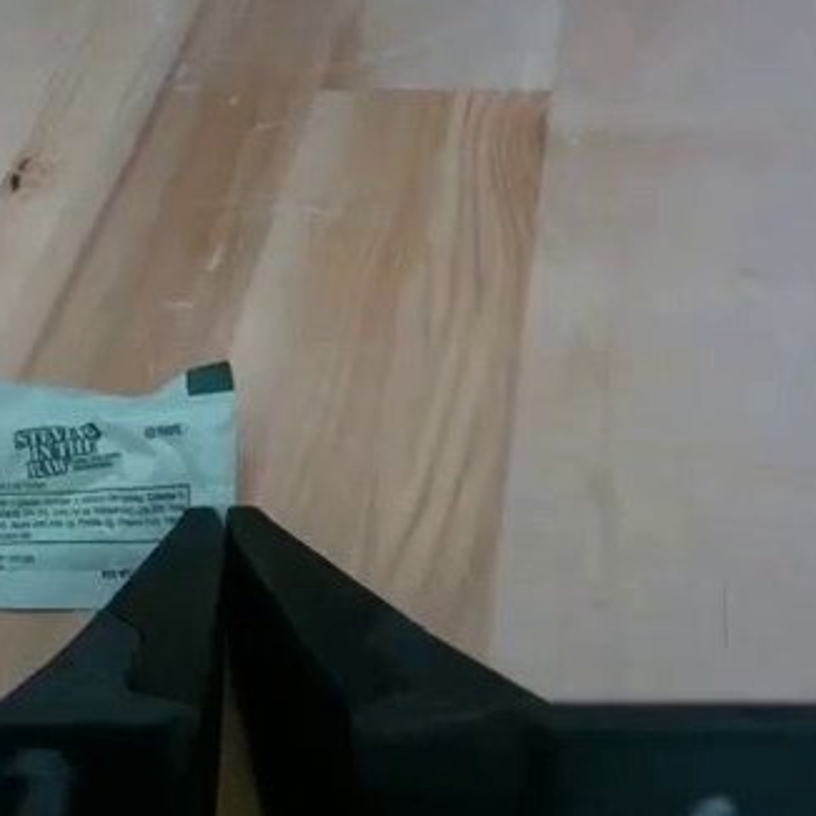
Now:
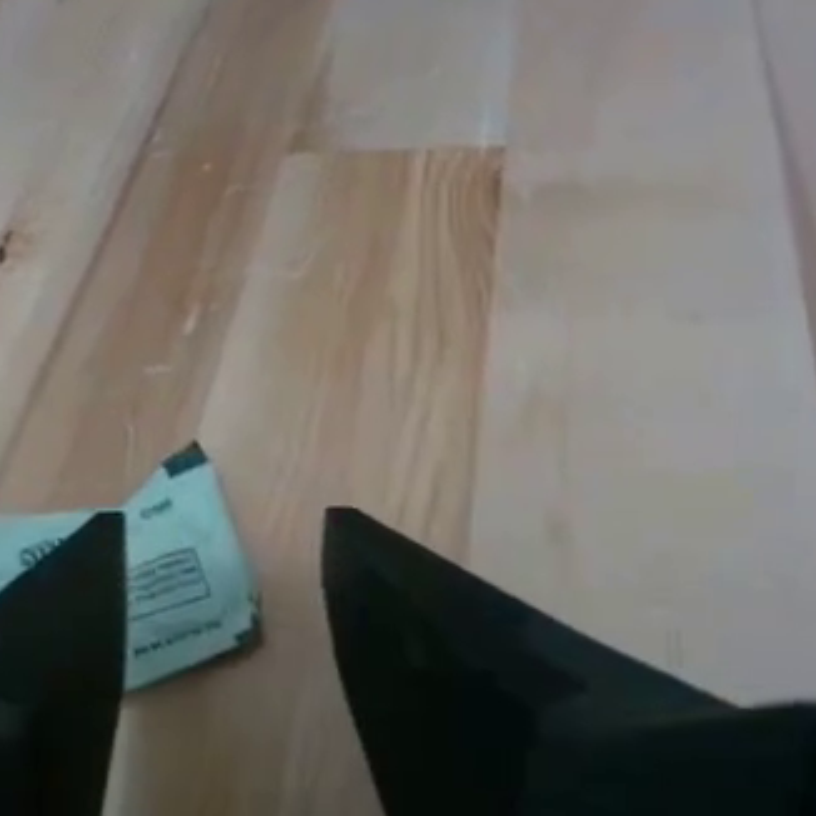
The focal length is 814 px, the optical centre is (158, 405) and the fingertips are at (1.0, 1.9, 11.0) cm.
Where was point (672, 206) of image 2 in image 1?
[727, 158]
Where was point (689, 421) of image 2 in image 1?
[740, 380]
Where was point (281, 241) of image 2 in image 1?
[312, 179]
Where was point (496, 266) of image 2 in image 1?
[540, 212]
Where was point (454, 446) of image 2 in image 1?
[492, 395]
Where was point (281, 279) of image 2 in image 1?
[311, 217]
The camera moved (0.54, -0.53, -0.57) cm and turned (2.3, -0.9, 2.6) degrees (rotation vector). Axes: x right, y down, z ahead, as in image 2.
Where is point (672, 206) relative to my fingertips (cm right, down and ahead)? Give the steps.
Same point in image 1: (727, 158)
Lens distortion: small
With the camera's turn undone = (727, 158) rotated by (-2.3, 0.9, -2.6) degrees = (728, 165)
Disparity in x = 728 - 672 = 56 px
Pixels from centre = 728 - 158 = 570 px
Depth = (focal length * move right - pixels from centre * move ahead) / disparity = (814 * 0.54 - 570 * (-0.57)) / 56 = (439.56 - (-324.9)) / 56 = 764.46 / 56 = 13.7 cm
Right of the camera: about 8.8 cm
Down from the camera: about -3.4 cm
From the fingertips = (right, down, depth) - fingertips = (8.8, -3.4, 13.7) - (1.0, 1.9, 11.0) = (7.8, -5.3, 2.7) cm
Would closing now pinch that exact spot? no
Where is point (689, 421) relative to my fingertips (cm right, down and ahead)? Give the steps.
Same point in image 1: (740, 380)
Lens distortion: small
With the camera's turn undone = (740, 380) rotated by (-2.3, 0.9, -2.6) degrees = (758, 386)
Disparity in x = 758 - 689 = 69 px
Pixels from centre = 758 - 158 = 600 px
Depth = (focal length * move right - pixels from centre * move ahead) / disparity = (814 * 0.54 - 600 * (-0.57)) / 69 = (439.56 - (-342)) / 69 = 781.56 / 69 = 11.3 cm
Right of the camera = (x - centre x) * depth / focal length = (689 - 158) * 11.3 / 814 = 7.4 cm
Down from the camera = (y - centre y) * depth / focal length = (421 - 405) * 11.3 / 814 = 0.2 cm
From the fingertips = (right, down, depth) - fingertips = (7.4, 0.2, 11.3) - (1.0, 1.9, 11.0) = (6.4, -1.7, 0.3) cm
Would closing now pinch that exact spot? no
